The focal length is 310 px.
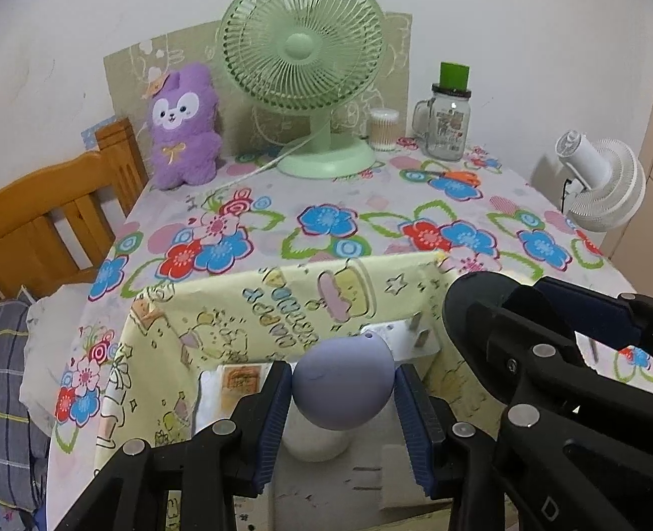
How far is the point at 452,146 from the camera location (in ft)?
1.624

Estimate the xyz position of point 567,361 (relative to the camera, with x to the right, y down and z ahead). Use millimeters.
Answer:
(65, 24, 62)

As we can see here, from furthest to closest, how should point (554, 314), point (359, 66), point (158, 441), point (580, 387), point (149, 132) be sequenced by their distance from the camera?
1. point (149, 132)
2. point (359, 66)
3. point (158, 441)
4. point (554, 314)
5. point (580, 387)

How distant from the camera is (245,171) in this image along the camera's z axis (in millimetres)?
510

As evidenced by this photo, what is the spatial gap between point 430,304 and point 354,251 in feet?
0.507

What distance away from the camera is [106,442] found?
0.096 m

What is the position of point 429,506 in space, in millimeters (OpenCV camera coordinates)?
(60, 141, 134)

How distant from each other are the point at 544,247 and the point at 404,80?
0.428 m

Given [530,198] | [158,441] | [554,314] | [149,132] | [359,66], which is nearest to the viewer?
[554,314]

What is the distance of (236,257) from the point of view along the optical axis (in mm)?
335

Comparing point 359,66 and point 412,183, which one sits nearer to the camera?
point 359,66

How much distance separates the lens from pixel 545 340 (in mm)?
71

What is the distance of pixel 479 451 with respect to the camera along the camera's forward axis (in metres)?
0.057

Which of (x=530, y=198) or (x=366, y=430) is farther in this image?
(x=530, y=198)

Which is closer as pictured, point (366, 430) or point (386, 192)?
point (366, 430)

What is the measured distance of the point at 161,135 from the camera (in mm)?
432

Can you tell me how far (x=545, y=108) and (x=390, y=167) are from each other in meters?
0.552

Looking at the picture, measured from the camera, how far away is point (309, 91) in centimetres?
35.0

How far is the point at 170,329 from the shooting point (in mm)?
179

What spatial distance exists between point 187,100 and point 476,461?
557mm

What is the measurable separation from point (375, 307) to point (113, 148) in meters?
0.568

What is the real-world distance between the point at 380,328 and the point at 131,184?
0.573 metres

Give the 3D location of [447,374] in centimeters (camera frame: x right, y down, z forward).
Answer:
(7.1, 6.3, 16.3)
